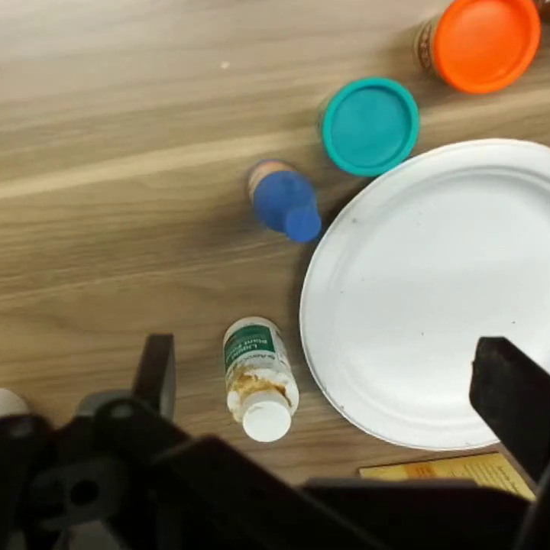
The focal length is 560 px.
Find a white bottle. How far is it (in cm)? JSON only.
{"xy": [260, 383], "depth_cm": 31.0}
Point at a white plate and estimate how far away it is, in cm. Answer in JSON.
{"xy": [477, 247], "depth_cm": 37.0}
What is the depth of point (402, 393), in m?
0.40
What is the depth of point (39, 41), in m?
0.32
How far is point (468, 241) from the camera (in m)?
0.37
